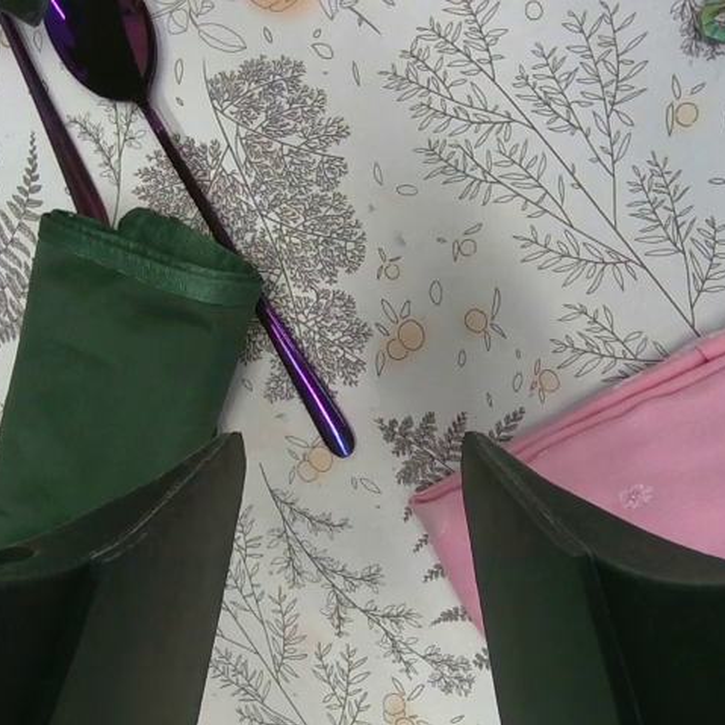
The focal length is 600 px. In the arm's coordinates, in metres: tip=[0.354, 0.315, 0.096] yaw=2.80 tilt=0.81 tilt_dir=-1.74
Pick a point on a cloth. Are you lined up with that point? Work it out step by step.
Cloth: at (710, 450)
Going straight down, the gripper lands at: (389, 405)
Error right in the image ≈ 0.109 m
Error up in the image ≈ -0.011 m
Image right, in the arm's axes = (cos(yaw), sin(yaw)) = (cos(2.80), sin(2.80)) = (-0.942, 0.335)
Image up, in the arm's axes = (-sin(yaw), cos(yaw)) = (-0.335, -0.942)
Move = error right × image right + error up × image up = 0.109 × (-0.942, 0.335) + (-0.011) × (-0.335, -0.942) = (-0.099, 0.047) m
Target = tip + move = (0.354, 0.315) + (-0.099, 0.047) = (0.255, 0.362) m
Length of the move = √((-0.099)² + 0.047²) = 0.110 m
Lined up (within 0.02 m)? 0.110 ≥ 0.02, so no
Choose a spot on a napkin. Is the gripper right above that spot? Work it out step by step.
Napkin: at (138, 306)
Going straight down, the gripper lands at: (389, 405)
Error right in the image ≈ -0.083 m
Error up in the image ≈ 0.036 m
Image right, in the arm's axes = (cos(yaw), sin(yaw)) = (cos(2.80), sin(2.80)) = (-0.942, 0.335)
Image up, in the arm's axes = (-sin(yaw), cos(yaw)) = (-0.335, -0.942)
Move = error right × image right + error up × image up = -0.083 × (-0.942, 0.335) + 0.036 × (-0.335, -0.942) = (0.066, -0.062) m
Target = tip + move = (0.354, 0.315) + (0.066, -0.062) = (0.420, 0.253) m
Length of the move = √(0.066² + (-0.062)²) = 0.091 m
Lined up (within 0.02 m)? 0.091 ≥ 0.02, so no
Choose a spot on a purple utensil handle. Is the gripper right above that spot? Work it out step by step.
Purple utensil handle: at (88, 203)
Going straight down, the gripper lands at: (389, 405)
Error right in the image ≈ -0.121 m
Error up in the image ≈ 0.079 m
Image right, in the arm's axes = (cos(yaw), sin(yaw)) = (cos(2.80), sin(2.80)) = (-0.942, 0.335)
Image up, in the arm's axes = (-sin(yaw), cos(yaw)) = (-0.335, -0.942)
Move = error right × image right + error up × image up = -0.121 × (-0.942, 0.335) + 0.079 × (-0.335, -0.942) = (0.088, -0.115) m
Target = tip + move = (0.354, 0.315) + (0.088, -0.115) = (0.442, 0.200) m
Length of the move = √(0.088² + (-0.115)²) = 0.145 m
Lined up (within 0.02 m)? 0.145 ≥ 0.02, so no
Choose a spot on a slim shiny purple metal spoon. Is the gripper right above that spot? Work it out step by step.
Slim shiny purple metal spoon: at (105, 38)
Going straight down, the gripper lands at: (389, 405)
Error right in the image ≈ -0.105 m
Error up in the image ≈ 0.137 m
Image right, in the arm's axes = (cos(yaw), sin(yaw)) = (cos(2.80), sin(2.80)) = (-0.942, 0.335)
Image up, in the arm's axes = (-sin(yaw), cos(yaw)) = (-0.335, -0.942)
Move = error right × image right + error up × image up = -0.105 × (-0.942, 0.335) + 0.137 × (-0.335, -0.942) = (0.053, -0.164) m
Target = tip + move = (0.354, 0.315) + (0.053, -0.164) = (0.407, 0.151) m
Length of the move = √(0.053² + (-0.164)²) = 0.172 m
Lined up (within 0.02 m)? 0.172 ≥ 0.02, so no
